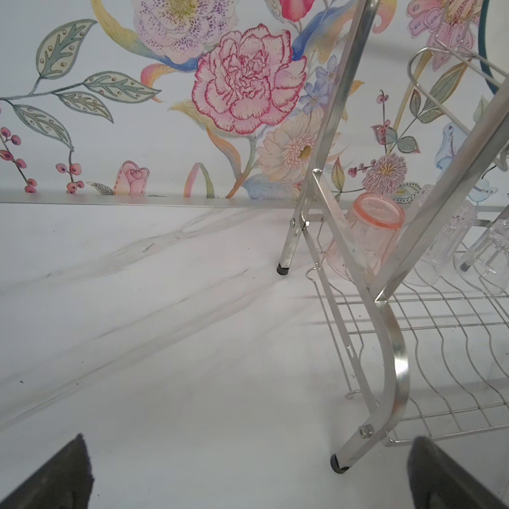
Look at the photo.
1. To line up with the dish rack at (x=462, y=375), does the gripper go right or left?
Right.
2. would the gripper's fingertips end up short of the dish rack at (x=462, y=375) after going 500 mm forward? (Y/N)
N.
